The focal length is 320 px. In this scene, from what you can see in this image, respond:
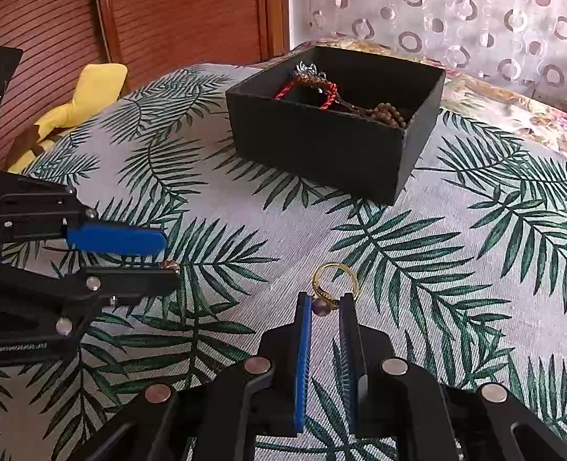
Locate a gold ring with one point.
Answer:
(336, 282)

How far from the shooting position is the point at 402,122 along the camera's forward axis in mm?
215

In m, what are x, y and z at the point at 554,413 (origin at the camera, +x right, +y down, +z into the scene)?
(0.123, 0.090, 0.092)

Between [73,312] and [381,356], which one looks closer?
[381,356]

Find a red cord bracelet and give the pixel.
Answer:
[306, 89]

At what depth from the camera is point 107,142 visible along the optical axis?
303mm

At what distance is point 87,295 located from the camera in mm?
118

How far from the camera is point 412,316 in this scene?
0.144m

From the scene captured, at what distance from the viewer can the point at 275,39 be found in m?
1.317

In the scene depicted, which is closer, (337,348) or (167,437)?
(167,437)

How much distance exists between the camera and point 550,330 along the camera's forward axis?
4.76 inches

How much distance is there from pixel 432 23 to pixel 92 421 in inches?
85.14

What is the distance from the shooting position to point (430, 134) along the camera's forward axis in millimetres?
250

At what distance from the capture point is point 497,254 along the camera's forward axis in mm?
160

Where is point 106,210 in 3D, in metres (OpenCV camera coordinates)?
(-0.139, -0.015, 0.224)

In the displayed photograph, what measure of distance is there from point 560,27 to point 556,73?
300 mm

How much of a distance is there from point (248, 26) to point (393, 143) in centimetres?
126.9

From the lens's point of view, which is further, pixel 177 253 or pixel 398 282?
pixel 177 253

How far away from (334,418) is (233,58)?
1312mm
